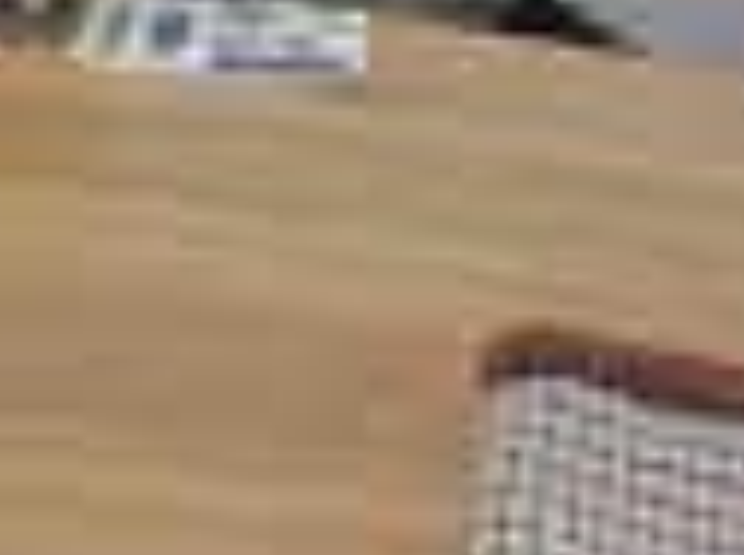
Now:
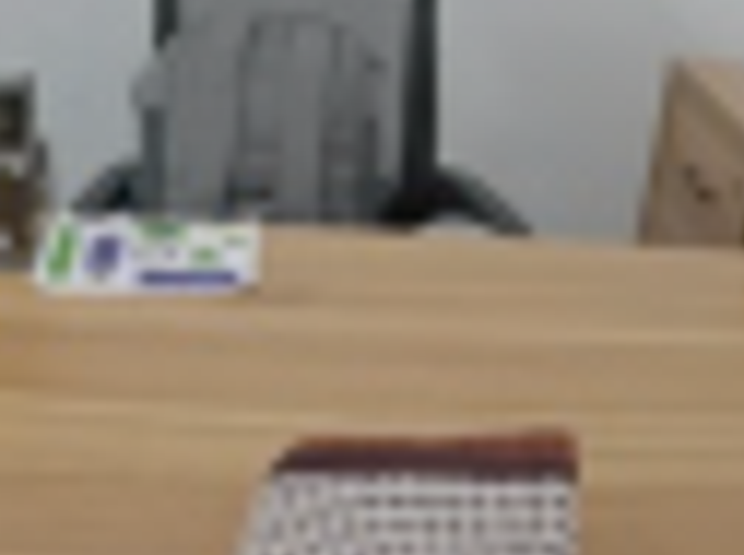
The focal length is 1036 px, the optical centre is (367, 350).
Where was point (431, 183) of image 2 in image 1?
[547, 12]
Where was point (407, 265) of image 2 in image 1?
[552, 77]
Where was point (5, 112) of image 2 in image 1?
out of view
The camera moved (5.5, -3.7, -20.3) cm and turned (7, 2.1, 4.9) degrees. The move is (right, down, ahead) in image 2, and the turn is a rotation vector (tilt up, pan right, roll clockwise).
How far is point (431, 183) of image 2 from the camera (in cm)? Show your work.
Same point in image 1: (547, 12)
Lens distortion: too large to triangulate
Depth ≈ 148.2 cm
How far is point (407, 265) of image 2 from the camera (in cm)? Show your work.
Same point in image 1: (552, 77)
Lens distortion: too large to triangulate
Depth ≈ 93.6 cm
